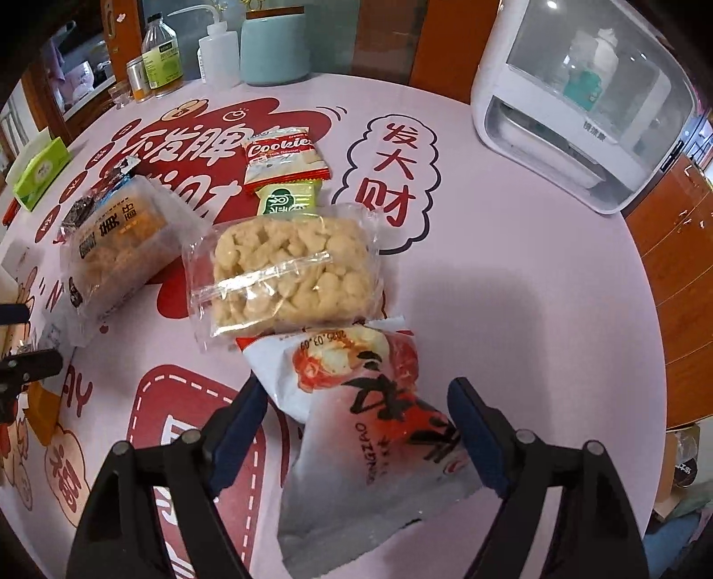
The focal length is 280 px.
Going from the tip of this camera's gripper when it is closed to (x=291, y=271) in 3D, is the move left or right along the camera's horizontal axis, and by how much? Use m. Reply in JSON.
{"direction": "left", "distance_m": 0.032}

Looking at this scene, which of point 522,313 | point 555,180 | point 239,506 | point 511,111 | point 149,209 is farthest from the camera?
point 555,180

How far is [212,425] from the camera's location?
0.07 m

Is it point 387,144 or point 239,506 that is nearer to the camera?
point 239,506

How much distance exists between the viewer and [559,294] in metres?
0.18

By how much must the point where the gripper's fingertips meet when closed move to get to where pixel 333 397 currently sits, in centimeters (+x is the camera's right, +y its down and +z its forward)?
(-0.9, -0.7, -4.4)

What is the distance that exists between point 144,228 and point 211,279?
0.07 m

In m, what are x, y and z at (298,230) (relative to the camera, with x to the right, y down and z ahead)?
(-0.030, -0.038, 0.131)

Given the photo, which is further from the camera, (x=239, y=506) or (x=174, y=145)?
(x=174, y=145)

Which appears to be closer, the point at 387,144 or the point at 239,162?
the point at 239,162

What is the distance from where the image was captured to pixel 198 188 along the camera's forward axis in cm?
19.0

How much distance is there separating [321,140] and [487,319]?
218 millimetres

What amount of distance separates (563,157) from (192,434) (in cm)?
38.9

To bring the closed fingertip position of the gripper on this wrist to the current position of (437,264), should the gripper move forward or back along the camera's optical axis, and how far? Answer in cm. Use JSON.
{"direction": "forward", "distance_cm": 4.9}

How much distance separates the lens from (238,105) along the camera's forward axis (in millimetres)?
261

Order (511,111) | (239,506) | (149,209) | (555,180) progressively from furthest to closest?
1. (555,180)
2. (511,111)
3. (149,209)
4. (239,506)

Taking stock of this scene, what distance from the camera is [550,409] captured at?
14.2 cm

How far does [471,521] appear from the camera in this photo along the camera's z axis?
111mm

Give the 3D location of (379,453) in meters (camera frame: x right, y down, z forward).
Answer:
(0.007, 0.044, 0.073)

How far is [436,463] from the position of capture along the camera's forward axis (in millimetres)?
77

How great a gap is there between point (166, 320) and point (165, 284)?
2.7 cm

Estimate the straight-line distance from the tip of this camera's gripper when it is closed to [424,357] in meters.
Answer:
0.04

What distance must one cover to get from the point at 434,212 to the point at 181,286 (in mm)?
192

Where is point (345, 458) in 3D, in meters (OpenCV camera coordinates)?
(-0.004, 0.045, 0.072)

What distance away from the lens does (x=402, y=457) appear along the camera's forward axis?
0.245 ft

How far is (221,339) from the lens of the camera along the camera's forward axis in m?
0.12

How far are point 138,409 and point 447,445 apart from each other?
0.553ft
